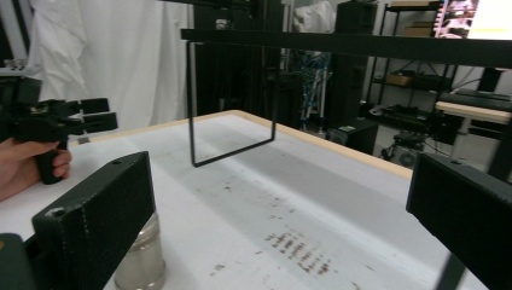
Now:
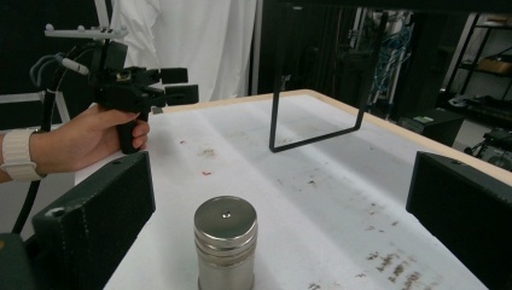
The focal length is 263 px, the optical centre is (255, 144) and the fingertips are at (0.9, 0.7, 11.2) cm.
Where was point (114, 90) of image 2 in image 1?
[28, 122]
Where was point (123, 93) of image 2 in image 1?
[39, 125]
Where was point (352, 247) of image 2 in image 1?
[254, 233]
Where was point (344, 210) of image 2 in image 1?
[252, 206]
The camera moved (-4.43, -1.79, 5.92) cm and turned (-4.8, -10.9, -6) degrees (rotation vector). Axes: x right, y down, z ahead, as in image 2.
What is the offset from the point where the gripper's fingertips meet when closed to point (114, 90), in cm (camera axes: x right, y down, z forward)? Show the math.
Match in image 1: (28, 122)
Lens distortion: small
Corrected for the turn = (28, 122) rotated by (4.8, 10.9, 6) degrees = (106, 85)
Parallax in x = 106 - 114 = -8 px, too small to triangulate
Estimated depth ~ 29.6 cm
Right of the camera ~ -16.1 cm
Down from the camera ~ -6.1 cm
From the fingertips = (right, down, depth) - fingertips = (-16.1, -6.1, 29.6) - (0.9, 0.7, 11.2) = (-17.0, -6.8, 18.4) cm
Between the fingers? no
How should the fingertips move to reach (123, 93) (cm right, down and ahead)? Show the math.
Match in image 1: (39, 125)
Lens distortion: small
Corrected for the turn = (39, 125) rotated by (4.8, 10.9, 6) degrees = (114, 89)
Parallax in x = 114 - 123 = -9 px, too small to triangulate
Estimated depth ~ 29.5 cm
Right of the camera = (x - centre x) * depth / focal length = (123 - 255) * 29.5 / 263 = -14.8 cm
Down from the camera = (y - centre y) * depth / focal length = (93 - 144) * 29.5 / 263 = -5.7 cm
From the fingertips = (right, down, depth) - fingertips = (-14.8, -5.7, 29.5) - (0.9, 0.7, 11.2) = (-15.7, -6.4, 18.3) cm
Between the fingers? no
